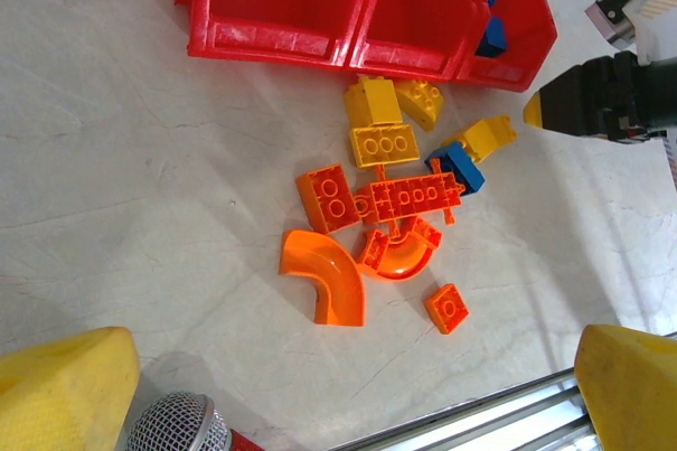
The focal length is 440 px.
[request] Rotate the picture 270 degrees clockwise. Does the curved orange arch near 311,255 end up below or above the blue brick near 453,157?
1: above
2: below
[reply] 2
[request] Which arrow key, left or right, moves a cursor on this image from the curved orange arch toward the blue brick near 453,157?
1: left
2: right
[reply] 2
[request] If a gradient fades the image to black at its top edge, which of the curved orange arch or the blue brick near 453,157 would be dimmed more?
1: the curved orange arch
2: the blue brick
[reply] 2
